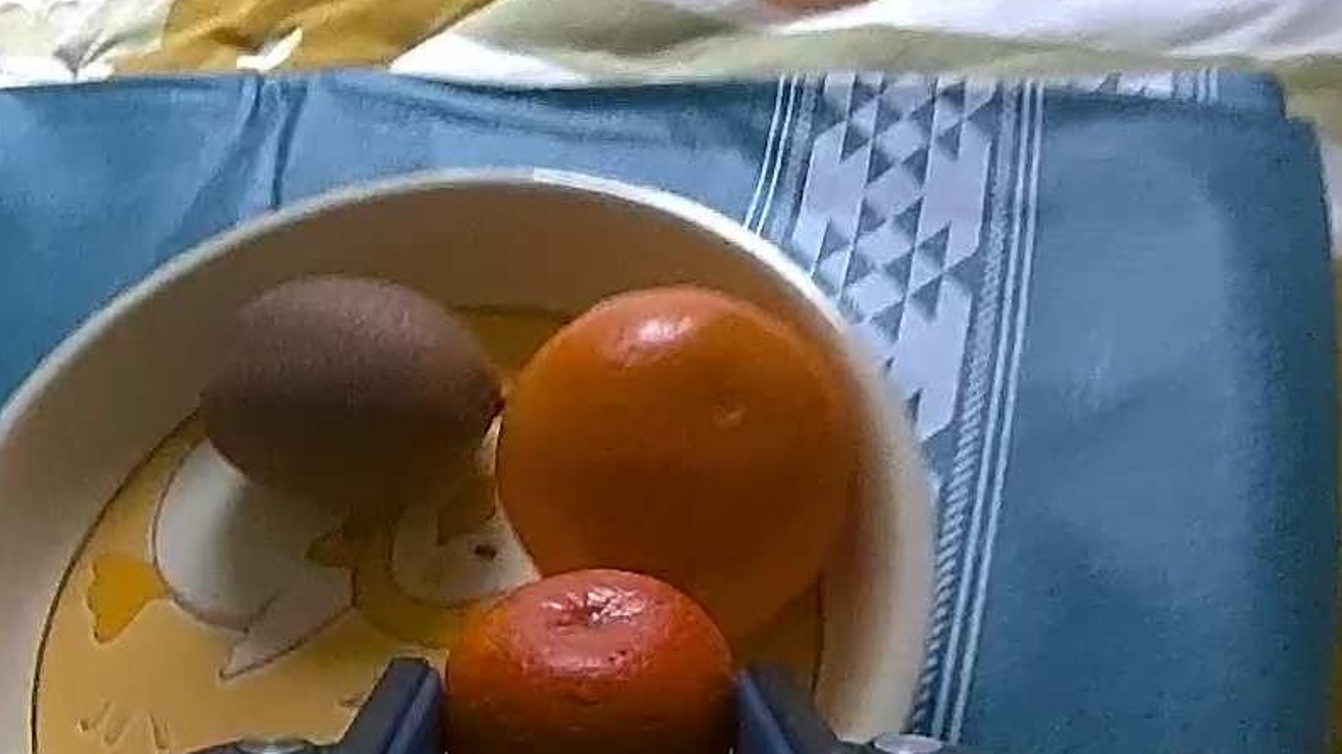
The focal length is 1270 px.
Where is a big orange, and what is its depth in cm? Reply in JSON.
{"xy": [678, 440], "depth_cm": 20.4}
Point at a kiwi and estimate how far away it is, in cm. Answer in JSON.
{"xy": [350, 394], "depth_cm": 24.6}
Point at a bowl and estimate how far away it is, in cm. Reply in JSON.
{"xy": [87, 622], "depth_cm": 26.0}
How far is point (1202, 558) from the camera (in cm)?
21.6
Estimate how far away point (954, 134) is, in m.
0.307
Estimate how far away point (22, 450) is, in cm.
26.5
